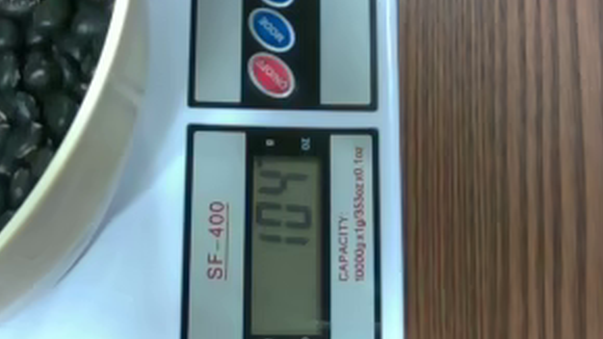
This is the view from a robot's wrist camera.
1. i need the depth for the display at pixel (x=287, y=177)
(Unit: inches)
Roughly 7.7 in.
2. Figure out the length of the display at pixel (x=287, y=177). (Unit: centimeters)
Looks like 5.2 cm.
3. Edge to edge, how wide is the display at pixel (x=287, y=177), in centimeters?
Probably around 2.0 cm.
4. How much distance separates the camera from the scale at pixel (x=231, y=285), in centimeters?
The camera is 19.1 cm from the scale at pixel (x=231, y=285).
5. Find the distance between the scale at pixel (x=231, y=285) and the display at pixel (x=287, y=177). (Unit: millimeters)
Best guess: 35 mm.
